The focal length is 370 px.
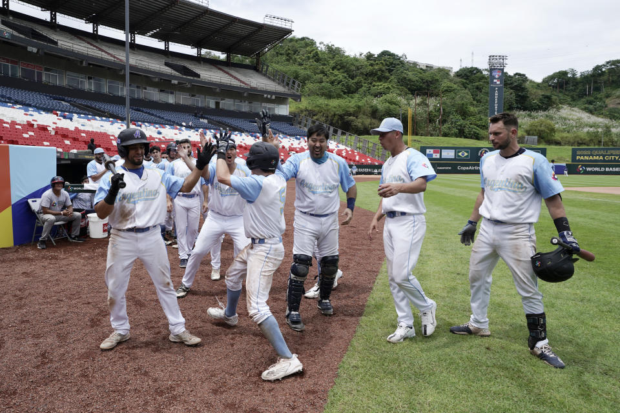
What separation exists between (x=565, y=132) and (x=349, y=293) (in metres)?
71.4

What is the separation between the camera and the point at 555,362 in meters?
3.40

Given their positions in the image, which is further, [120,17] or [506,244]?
[120,17]

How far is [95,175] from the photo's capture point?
9.01 m

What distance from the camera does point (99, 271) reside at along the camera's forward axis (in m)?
6.64

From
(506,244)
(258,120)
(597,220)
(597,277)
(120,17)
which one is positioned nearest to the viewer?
(506,244)

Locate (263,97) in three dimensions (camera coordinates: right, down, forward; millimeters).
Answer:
(-5462, -12948, 44062)

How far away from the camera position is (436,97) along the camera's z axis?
71875 mm

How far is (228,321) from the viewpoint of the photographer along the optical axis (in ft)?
14.4

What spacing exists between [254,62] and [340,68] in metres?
19.2

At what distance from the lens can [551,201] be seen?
3.48 metres

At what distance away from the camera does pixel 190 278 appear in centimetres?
553

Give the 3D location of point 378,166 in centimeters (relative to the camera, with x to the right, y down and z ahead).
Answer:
(667, -385, 3612)

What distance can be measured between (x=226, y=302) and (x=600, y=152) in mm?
45829

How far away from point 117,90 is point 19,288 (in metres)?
33.6

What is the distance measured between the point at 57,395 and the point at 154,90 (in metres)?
38.8

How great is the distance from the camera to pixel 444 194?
60.3 feet

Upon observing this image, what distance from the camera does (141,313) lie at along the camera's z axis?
4.84m

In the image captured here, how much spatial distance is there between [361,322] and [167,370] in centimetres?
222

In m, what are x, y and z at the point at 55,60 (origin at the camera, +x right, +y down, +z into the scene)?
(-20.58, -11.80, 30.17)

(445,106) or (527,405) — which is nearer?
(527,405)

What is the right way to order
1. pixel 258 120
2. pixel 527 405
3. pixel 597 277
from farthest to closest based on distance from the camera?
pixel 597 277 > pixel 258 120 > pixel 527 405

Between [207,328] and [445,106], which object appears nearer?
[207,328]
